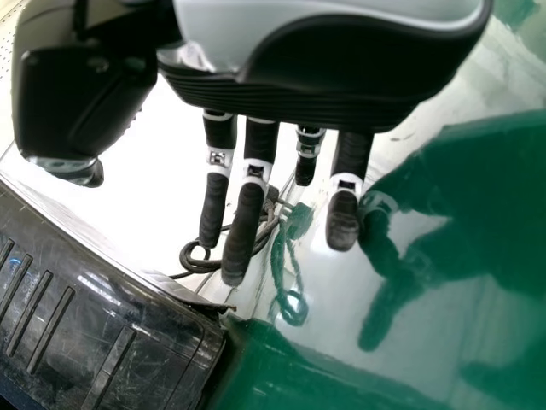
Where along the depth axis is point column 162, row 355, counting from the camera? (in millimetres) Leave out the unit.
70
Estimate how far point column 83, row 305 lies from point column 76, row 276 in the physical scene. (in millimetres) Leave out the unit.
8
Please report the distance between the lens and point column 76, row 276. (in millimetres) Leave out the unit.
69
